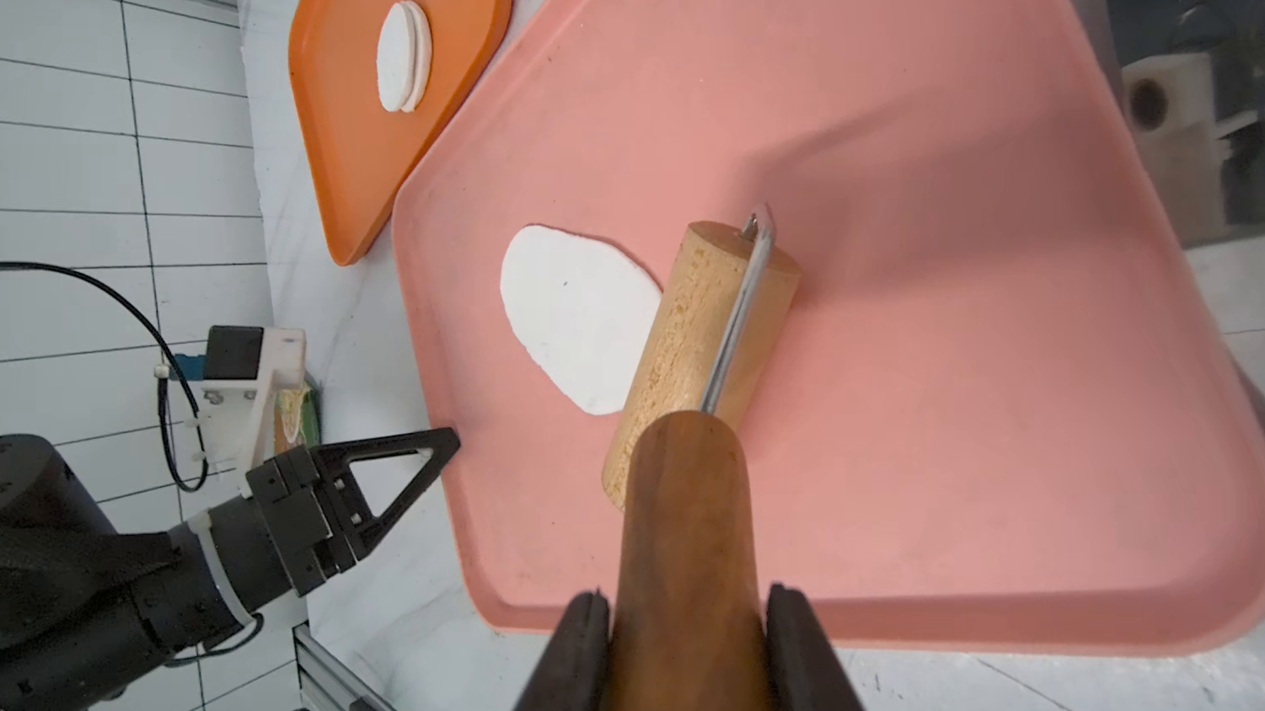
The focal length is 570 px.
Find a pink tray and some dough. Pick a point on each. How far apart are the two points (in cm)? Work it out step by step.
Pink tray: pixel (808, 37), depth ≈ 19.6 cm
Dough: pixel (578, 296), depth ≈ 28.3 cm
Difference in the image plane ≈ 12.8 cm
Depth difference = 28.3 - 19.6 = 8.7 cm
Distance = √(difference in the image plane² + depth difference²) = √(12.8² + 8.7²) = 15.5 cm
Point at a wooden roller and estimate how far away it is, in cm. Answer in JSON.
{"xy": [713, 254], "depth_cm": 16.6}
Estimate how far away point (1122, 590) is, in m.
0.146
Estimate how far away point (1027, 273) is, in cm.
15.6
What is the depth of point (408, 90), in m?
0.380
